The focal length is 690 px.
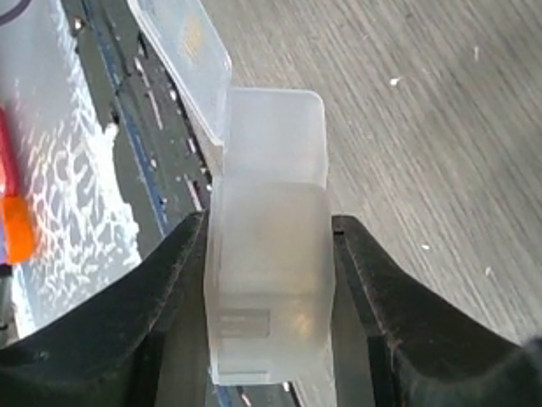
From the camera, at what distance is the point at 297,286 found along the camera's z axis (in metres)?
0.122

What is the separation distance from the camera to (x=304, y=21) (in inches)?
9.33

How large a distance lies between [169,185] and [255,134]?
8.99 inches

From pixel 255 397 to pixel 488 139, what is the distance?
181 mm

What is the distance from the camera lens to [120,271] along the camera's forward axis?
0.447 metres

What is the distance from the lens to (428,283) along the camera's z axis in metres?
0.203

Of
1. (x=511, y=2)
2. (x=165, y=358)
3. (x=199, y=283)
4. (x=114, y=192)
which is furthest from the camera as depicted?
(x=114, y=192)

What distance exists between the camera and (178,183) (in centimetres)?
35.3

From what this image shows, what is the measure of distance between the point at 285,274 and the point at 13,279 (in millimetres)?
734

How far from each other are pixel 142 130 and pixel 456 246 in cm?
23.8

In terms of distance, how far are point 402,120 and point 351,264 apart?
99mm

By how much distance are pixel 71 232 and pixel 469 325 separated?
49.1 cm

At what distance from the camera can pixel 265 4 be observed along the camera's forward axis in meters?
0.256

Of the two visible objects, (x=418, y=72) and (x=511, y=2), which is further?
(x=418, y=72)

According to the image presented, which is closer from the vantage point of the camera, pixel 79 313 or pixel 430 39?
pixel 79 313

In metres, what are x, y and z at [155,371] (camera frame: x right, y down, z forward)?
(-0.013, 0.019, 0.080)

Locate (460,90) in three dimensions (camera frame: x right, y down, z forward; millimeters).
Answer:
(50, -30, 180)

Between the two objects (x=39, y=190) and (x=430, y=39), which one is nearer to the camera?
(x=430, y=39)

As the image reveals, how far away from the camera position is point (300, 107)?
0.143m

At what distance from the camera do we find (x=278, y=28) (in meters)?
0.252

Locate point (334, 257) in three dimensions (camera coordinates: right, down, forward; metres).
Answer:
(0.011, 0.009, 0.123)

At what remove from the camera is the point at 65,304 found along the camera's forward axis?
0.592 metres

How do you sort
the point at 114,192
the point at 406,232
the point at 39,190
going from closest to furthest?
1. the point at 406,232
2. the point at 114,192
3. the point at 39,190
